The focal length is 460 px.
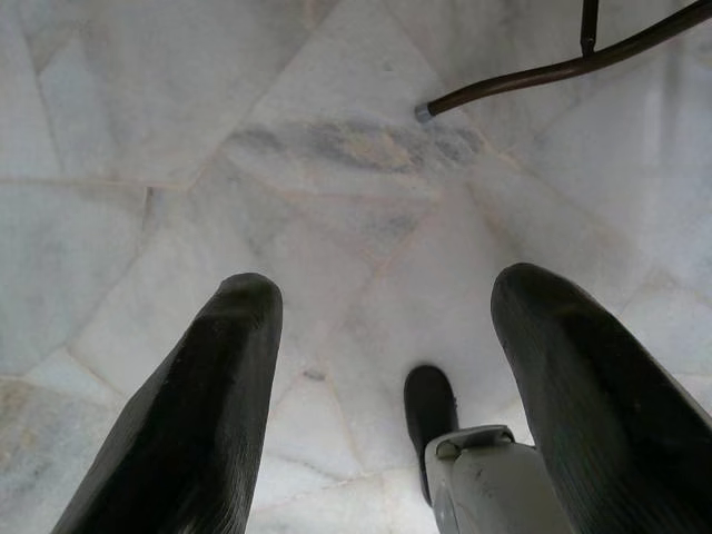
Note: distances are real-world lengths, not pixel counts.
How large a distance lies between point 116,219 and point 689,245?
86.4 cm

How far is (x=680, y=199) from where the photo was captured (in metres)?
0.660

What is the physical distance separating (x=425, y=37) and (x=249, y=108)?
0.975 ft

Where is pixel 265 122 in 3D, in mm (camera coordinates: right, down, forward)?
(-146, -226, 706)

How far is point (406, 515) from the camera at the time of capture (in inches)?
24.86

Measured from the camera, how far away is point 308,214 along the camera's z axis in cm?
68.4

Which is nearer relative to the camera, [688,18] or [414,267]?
[688,18]

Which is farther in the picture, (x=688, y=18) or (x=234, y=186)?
(x=234, y=186)

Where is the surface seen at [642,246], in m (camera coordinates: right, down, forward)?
(0.414, -0.030, 0.655)

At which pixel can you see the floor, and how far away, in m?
(335, 145), 0.693 m

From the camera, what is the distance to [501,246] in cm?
66.2

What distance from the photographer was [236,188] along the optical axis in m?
0.697

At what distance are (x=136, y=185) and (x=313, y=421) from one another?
0.456 m

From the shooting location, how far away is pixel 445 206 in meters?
0.672

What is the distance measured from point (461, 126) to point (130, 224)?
20.95 inches

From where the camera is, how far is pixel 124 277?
69.6 centimetres

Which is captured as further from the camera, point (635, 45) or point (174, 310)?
point (174, 310)

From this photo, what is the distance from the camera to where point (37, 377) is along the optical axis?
68.9 centimetres
